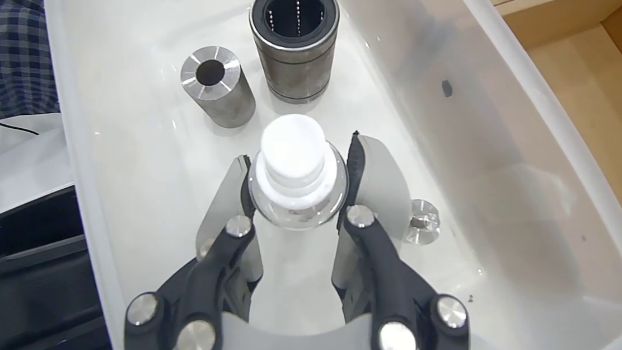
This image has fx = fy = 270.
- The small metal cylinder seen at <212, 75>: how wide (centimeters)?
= 3.4
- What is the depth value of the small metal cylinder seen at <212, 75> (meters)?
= 0.168
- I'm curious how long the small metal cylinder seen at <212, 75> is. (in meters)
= 0.058
